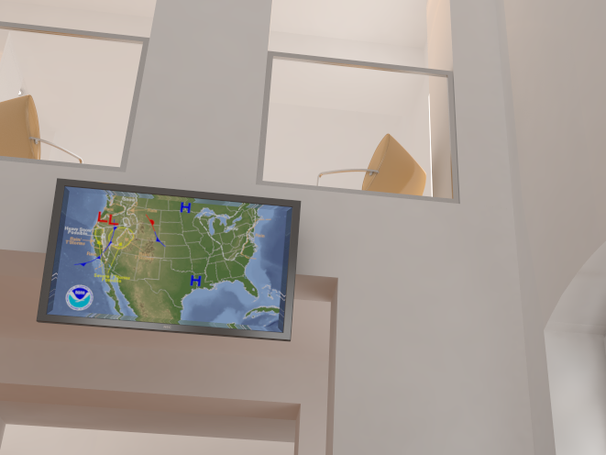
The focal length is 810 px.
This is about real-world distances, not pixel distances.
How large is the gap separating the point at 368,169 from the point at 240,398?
265cm

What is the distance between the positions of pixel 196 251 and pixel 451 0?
2.88 metres

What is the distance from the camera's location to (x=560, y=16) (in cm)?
467

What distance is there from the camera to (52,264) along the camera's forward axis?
14.9ft

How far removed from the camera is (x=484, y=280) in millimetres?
4914

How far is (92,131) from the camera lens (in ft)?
17.1

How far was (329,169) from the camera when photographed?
524 centimetres

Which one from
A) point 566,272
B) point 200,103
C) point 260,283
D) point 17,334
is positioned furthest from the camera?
point 17,334

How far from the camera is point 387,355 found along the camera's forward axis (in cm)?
461

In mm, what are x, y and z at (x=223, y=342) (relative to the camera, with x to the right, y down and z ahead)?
(-674, 975, 6879)

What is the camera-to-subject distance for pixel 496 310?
4.82 metres

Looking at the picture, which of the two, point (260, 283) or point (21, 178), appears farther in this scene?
point (21, 178)

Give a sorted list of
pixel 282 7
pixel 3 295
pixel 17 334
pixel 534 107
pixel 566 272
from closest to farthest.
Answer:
pixel 566 272 < pixel 534 107 < pixel 3 295 < pixel 17 334 < pixel 282 7

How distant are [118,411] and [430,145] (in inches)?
198

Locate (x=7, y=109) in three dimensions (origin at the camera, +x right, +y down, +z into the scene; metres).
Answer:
(-1.86, -0.74, 5.23)

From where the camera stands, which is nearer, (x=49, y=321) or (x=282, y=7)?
(x=49, y=321)

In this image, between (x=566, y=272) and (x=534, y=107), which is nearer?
(x=566, y=272)

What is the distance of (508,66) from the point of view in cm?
561

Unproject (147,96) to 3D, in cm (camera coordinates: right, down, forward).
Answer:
(-101, -85, 536)

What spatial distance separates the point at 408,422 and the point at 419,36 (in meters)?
5.32

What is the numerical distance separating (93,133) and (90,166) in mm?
258

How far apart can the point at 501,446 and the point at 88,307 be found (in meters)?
2.40

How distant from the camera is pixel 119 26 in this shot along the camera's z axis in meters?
8.57
